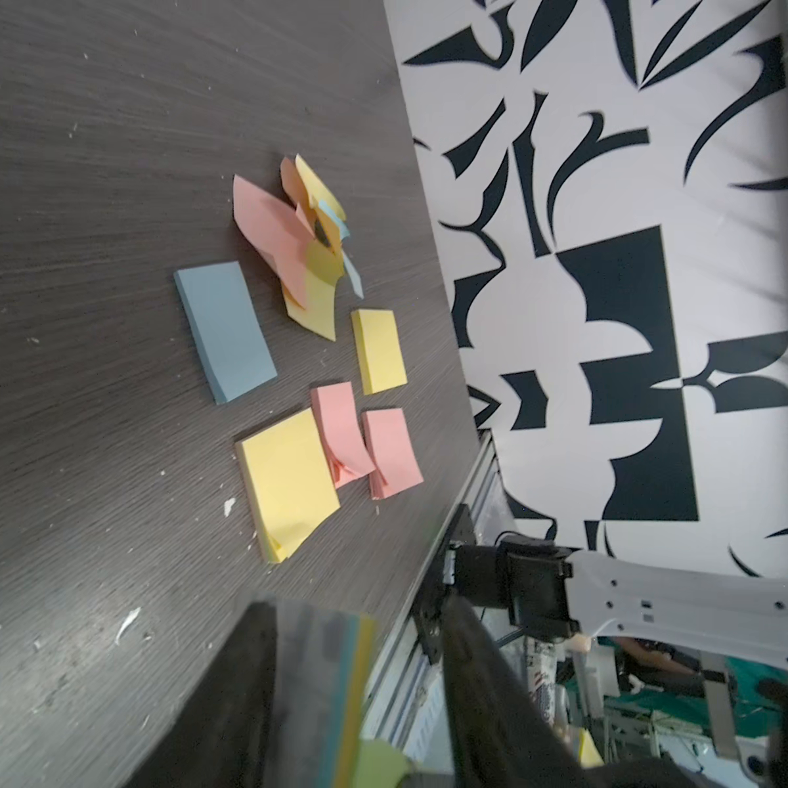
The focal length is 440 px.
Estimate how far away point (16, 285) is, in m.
0.181
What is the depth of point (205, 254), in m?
0.273
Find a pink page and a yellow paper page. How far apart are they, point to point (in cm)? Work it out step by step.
Pink page: pixel (349, 461), depth ≈ 36.4 cm
Yellow paper page: pixel (293, 496), depth ≈ 30.2 cm
Difference in the image plane ≈ 4.0 cm
Depth difference = 36.4 - 30.2 = 6.2 cm
Straight-line distance = sqrt(difference in the image plane^2 + depth difference^2) = sqrt(4.0^2 + 6.2^2) = 7.4 cm
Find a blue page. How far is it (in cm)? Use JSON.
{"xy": [231, 346], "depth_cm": 27.3}
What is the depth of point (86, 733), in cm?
18.2
